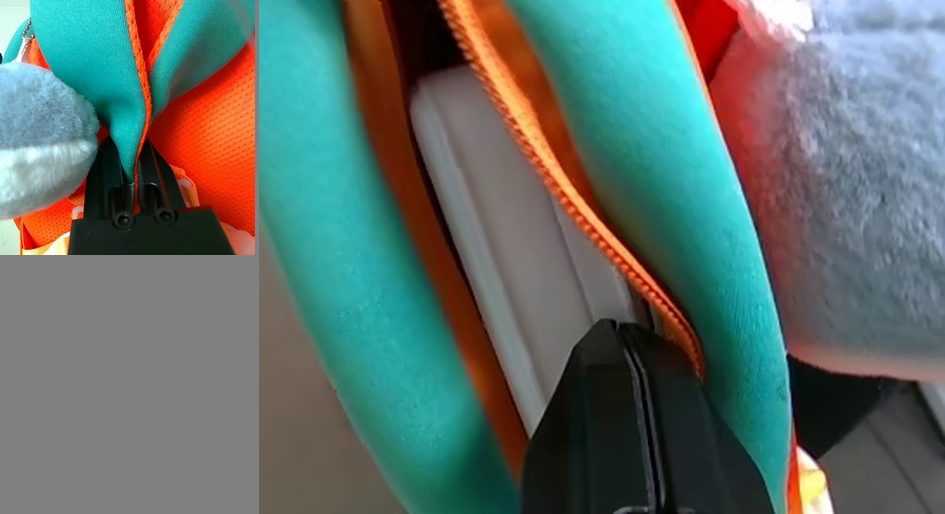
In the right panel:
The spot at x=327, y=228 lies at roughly 0.10 meters from the camera.
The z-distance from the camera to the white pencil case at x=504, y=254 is 0.12 meters.
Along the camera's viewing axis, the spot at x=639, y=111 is 0.10 meters out.
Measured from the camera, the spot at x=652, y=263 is 0.11 meters away.
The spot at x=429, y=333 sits 0.11 meters from the camera.
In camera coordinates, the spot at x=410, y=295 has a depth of 0.11 meters.
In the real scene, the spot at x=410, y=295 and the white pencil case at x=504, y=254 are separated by 0.02 meters, point to point.
